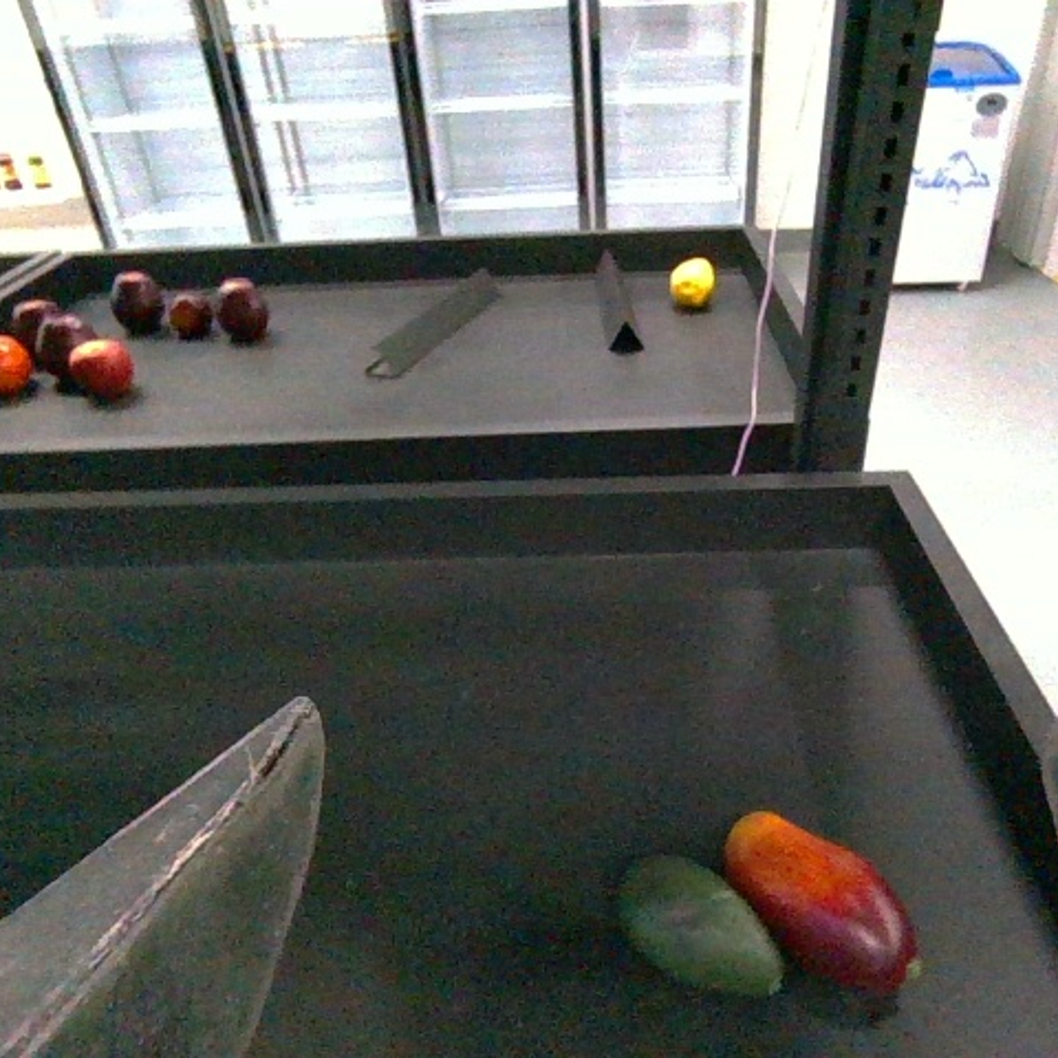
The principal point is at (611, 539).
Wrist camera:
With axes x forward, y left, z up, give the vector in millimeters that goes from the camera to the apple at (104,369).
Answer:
(1139, 663, 223)
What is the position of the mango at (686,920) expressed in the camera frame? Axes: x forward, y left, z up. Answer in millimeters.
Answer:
(473, -41, -206)
